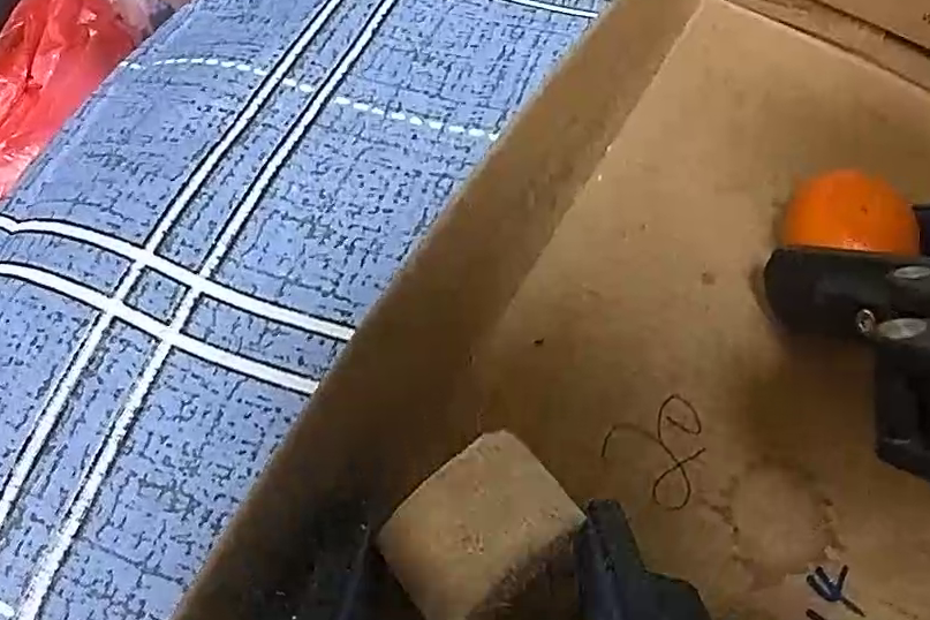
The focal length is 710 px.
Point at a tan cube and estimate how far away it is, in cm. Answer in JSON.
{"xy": [493, 518], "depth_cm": 10.5}
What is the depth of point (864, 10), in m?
0.202
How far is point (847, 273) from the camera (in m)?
0.124
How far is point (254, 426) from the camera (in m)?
0.142
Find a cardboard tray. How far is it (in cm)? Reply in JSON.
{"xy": [583, 304], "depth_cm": 15.8}
